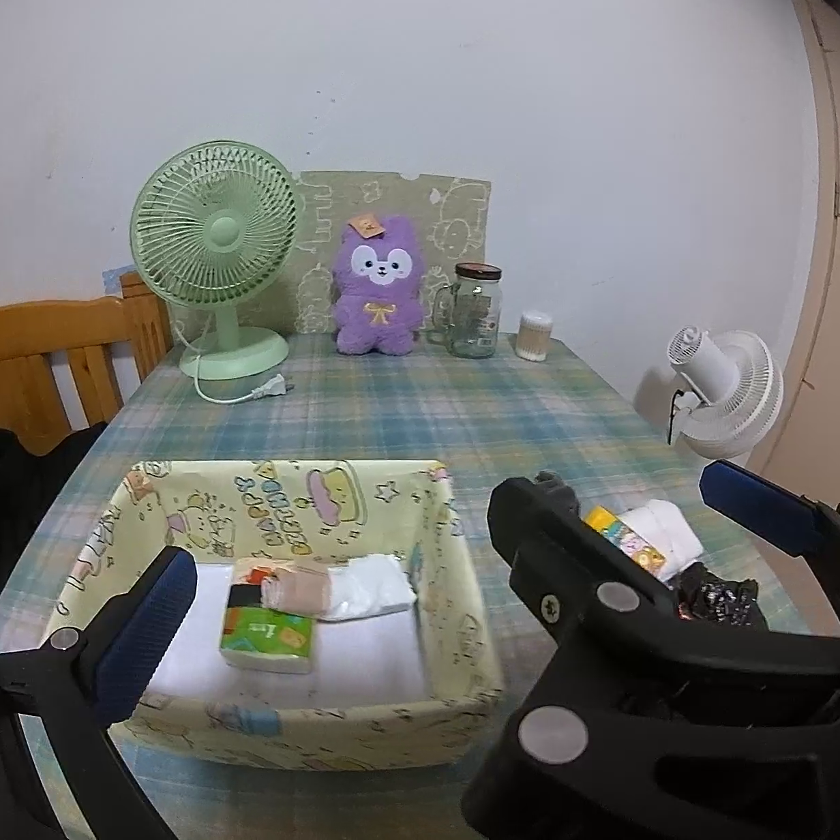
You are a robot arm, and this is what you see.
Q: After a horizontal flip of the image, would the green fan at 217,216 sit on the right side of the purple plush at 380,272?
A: yes
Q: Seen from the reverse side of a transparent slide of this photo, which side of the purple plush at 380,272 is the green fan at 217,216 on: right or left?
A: right
